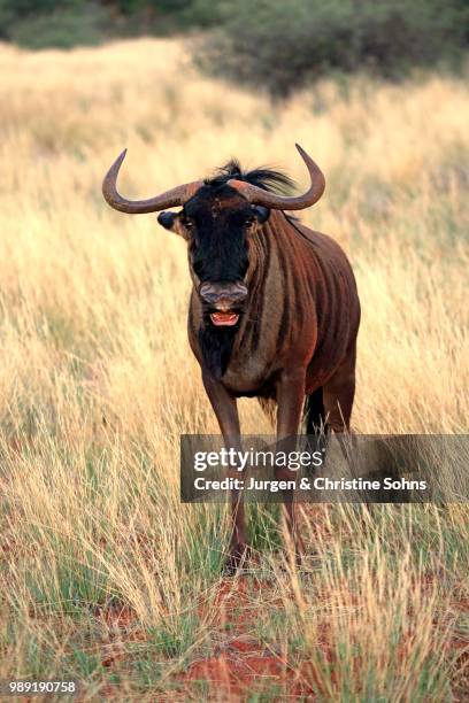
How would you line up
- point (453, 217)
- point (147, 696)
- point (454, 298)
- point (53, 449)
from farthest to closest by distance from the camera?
point (453, 217) > point (454, 298) > point (53, 449) > point (147, 696)

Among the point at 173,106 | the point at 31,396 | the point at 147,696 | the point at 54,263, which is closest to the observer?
the point at 147,696

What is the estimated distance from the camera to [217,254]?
8.34 meters

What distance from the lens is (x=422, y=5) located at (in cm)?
4706

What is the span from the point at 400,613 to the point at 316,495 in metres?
3.17

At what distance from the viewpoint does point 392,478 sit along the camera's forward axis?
10.1 m

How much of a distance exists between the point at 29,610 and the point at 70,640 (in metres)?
0.44

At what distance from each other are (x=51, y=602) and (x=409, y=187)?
54.1 ft

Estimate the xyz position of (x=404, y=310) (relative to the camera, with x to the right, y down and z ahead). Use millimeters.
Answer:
(1006, -242, 13898)

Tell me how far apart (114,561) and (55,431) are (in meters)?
3.33

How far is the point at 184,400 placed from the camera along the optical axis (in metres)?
11.6

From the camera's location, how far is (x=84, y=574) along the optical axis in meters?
8.54

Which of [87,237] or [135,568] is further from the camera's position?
[87,237]

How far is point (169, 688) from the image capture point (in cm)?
703

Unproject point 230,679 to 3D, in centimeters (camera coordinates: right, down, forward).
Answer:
(-1, 101, 720)

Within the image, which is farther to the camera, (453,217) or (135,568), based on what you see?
(453,217)

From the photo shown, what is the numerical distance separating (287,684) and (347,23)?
37156 millimetres

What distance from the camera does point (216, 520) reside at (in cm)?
929

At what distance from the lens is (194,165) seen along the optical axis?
87.3 ft

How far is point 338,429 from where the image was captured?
10844 mm

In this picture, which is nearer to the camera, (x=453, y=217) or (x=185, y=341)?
(x=185, y=341)

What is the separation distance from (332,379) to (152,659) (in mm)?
3631

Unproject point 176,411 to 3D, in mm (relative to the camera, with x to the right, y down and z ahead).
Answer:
(-280, 291, 11297)
